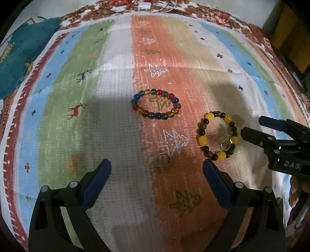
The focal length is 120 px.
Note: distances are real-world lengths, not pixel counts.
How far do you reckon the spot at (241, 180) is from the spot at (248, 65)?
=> Somewhere around 14.5 inches.
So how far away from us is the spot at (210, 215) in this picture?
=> Estimated at 4.7 inches.
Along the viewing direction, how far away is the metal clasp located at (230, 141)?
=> Depth: 6.4 inches.
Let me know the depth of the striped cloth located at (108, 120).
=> About 6.2 inches from the camera.
